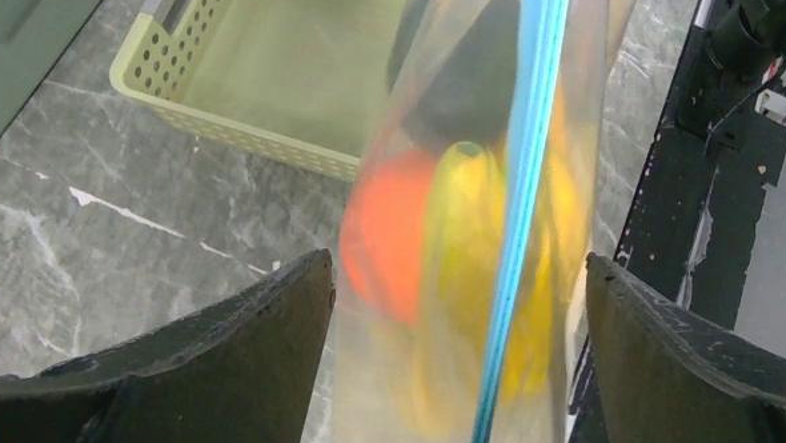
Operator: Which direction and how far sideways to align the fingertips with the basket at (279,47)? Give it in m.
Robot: Approximately 0.178m left.
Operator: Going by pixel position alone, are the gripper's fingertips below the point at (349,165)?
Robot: Yes.
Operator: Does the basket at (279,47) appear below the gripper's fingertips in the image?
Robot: No.
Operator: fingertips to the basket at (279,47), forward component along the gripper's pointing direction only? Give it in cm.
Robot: Roughly 34.5cm ahead of the tips.
